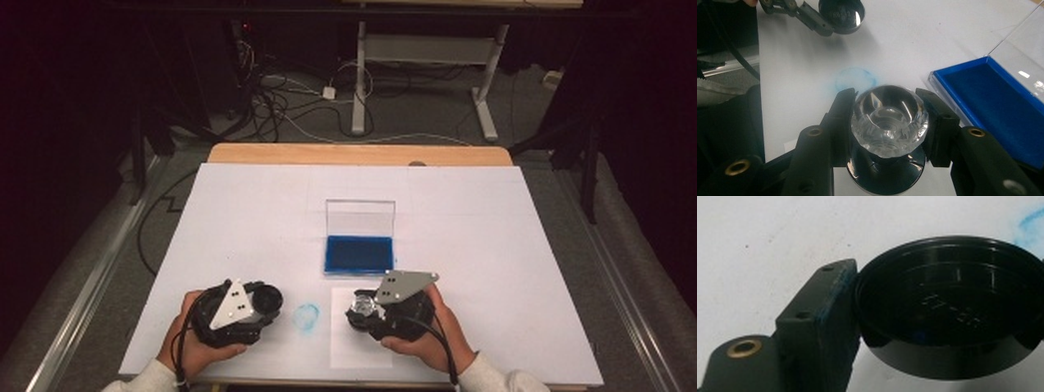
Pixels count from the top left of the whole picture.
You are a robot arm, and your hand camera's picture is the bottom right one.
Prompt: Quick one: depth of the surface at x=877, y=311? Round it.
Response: 0.09 m

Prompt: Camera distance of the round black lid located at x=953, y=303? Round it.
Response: 0.09 m

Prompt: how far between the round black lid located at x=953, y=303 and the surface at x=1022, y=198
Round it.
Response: 0.10 m

